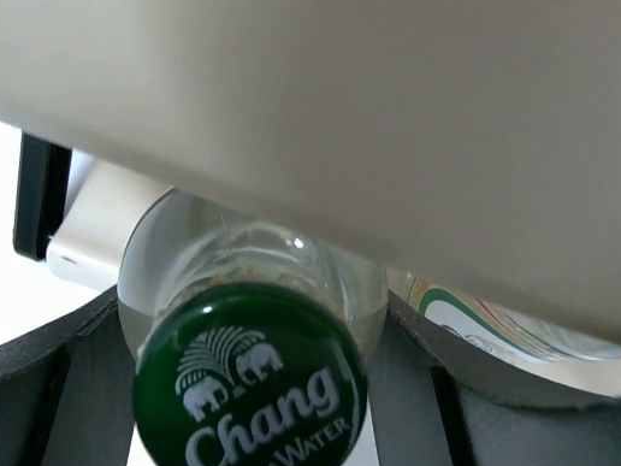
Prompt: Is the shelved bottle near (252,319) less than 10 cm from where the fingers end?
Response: yes

